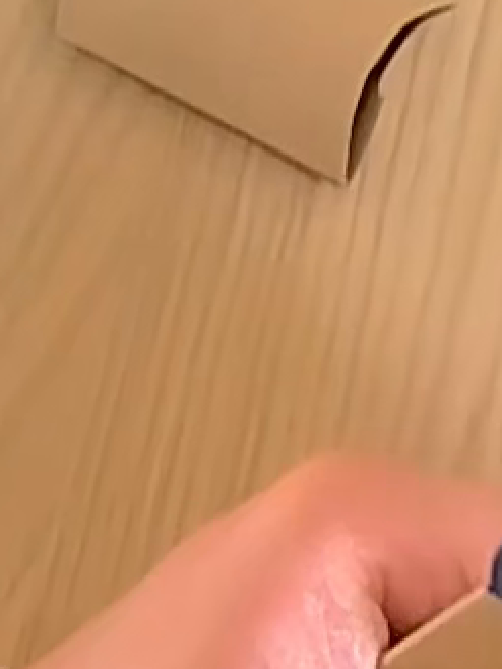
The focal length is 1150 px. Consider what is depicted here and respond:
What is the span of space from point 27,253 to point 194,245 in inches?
1.56

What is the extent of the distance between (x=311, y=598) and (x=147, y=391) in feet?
0.37

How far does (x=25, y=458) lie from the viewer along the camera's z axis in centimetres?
25.2

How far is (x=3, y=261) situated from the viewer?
0.878 feet

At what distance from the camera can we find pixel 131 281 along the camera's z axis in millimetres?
268

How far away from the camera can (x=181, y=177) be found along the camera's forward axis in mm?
275

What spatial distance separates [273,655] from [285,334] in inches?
4.76

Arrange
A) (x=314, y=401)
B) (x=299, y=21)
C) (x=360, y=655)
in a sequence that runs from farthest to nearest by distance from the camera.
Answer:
1. (x=299, y=21)
2. (x=314, y=401)
3. (x=360, y=655)

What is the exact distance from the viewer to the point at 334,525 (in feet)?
0.52

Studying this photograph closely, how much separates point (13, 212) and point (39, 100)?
3.0 centimetres

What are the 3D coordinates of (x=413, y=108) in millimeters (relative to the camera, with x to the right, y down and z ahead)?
(40, -56, 285)

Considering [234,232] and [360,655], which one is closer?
[360,655]

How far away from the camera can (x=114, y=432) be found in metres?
0.26

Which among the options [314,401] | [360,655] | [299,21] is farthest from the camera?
[299,21]

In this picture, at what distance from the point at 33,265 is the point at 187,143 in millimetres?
48

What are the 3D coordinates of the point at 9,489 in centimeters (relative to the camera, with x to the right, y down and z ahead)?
(-5.2, 3.3, 24.9)

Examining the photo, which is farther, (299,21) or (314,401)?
(299,21)

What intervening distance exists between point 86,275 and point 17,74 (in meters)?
0.06

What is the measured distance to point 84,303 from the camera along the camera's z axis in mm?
266

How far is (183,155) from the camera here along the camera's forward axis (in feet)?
0.91

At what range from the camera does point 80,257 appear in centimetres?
26.9

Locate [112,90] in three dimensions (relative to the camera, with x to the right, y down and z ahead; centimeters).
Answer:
(-3.4, -6.0, 27.8)
